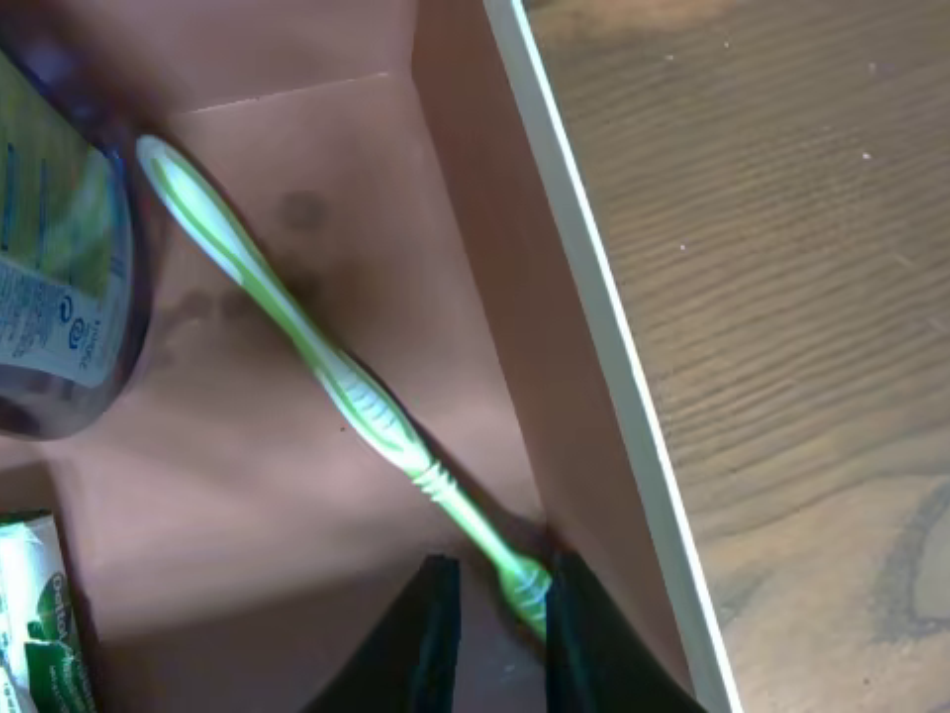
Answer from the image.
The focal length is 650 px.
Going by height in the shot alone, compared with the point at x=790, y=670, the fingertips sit higher.
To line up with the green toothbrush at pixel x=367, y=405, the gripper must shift left.
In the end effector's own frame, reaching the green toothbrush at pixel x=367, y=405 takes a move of 3.4 cm left, 2.1 cm down and 8.8 cm forward.
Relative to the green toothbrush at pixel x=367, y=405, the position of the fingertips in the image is lower.
